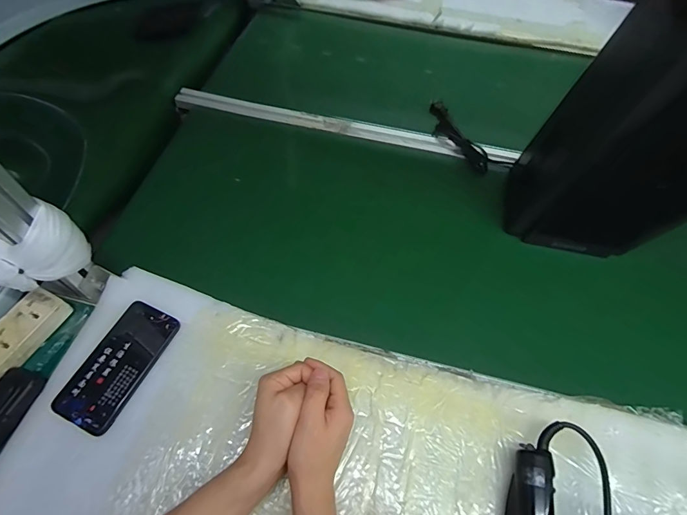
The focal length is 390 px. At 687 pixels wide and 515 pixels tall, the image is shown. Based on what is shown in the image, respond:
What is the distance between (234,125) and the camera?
0.723m

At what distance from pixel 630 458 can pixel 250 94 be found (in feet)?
2.973

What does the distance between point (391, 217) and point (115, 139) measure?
21.70 inches

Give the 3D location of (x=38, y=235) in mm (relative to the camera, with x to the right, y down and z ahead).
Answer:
(-329, -24, 400)

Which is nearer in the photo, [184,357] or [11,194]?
[11,194]

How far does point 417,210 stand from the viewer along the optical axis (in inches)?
32.08

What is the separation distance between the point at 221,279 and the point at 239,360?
0.315 meters

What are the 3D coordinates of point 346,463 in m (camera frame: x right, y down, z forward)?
(0.002, 0.238, 0.445)

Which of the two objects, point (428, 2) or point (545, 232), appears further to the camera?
point (428, 2)

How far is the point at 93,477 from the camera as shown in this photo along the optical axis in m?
0.419

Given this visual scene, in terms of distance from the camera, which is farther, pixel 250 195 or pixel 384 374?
pixel 250 195

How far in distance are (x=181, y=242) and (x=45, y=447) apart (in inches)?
14.59

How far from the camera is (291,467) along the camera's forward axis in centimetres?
37.8

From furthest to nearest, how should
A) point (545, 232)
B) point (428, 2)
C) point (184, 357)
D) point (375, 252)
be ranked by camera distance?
point (428, 2)
point (375, 252)
point (545, 232)
point (184, 357)

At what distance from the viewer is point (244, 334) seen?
1.674 feet

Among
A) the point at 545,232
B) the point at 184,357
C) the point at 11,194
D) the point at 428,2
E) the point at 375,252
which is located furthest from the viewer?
the point at 428,2

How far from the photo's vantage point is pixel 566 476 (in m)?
0.461

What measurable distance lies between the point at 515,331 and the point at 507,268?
0.122m

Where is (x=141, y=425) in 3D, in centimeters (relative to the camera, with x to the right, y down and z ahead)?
(-24.2, 20.1, 45.0)

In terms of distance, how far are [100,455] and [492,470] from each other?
453 millimetres

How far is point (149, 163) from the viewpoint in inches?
27.30

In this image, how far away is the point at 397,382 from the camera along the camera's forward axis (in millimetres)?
494

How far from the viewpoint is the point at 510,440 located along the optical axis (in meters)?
0.470
